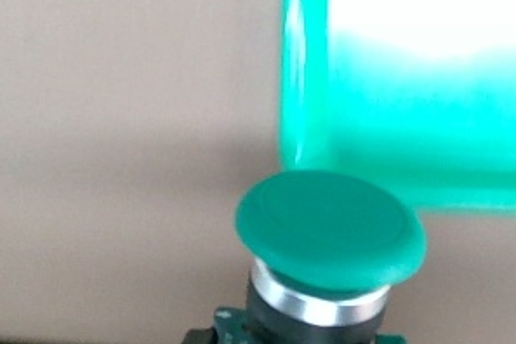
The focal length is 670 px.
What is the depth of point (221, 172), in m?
0.349
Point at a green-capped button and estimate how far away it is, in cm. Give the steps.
Location: (325, 230)
Edges: (236, 218), (425, 245)
Span in pixels = √((425 − 236)² + (245 − 218)²) = 191 px
Actual span ≈ 3.9 cm
Distance = focal length × actual span ÷ span in pixels = 670 × 3.9 ÷ 191 = 13.7 cm
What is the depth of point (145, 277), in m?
0.357
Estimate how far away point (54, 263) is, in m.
0.361
